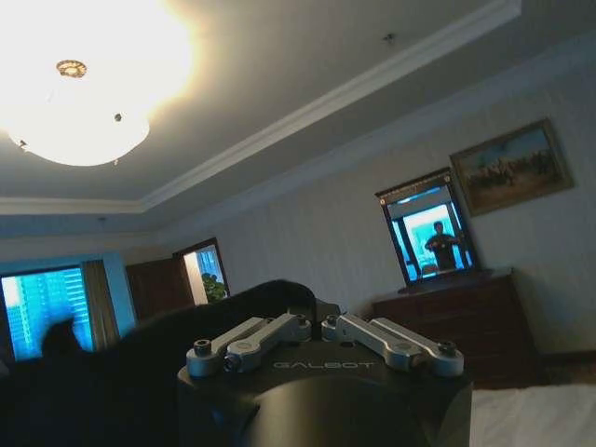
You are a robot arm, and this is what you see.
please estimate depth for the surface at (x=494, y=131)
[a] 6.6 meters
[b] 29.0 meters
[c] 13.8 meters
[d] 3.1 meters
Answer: d
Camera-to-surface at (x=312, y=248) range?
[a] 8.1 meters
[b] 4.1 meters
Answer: b
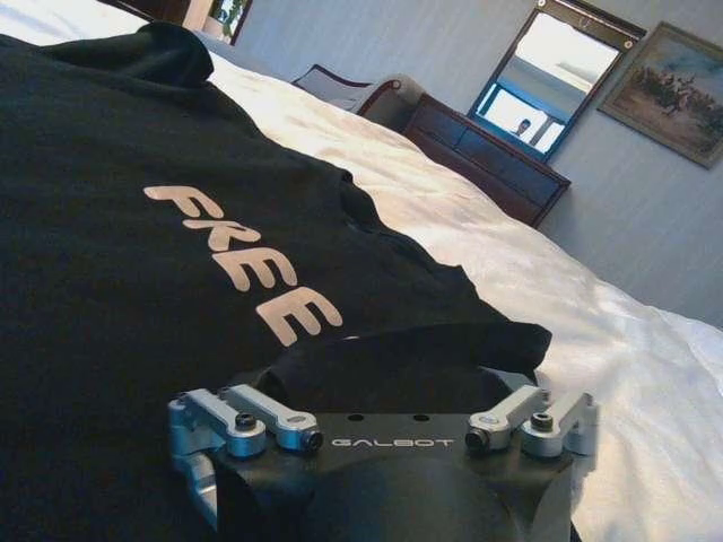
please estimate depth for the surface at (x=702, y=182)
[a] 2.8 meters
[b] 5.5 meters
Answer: a
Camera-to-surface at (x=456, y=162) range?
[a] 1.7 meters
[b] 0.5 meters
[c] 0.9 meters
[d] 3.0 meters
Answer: d
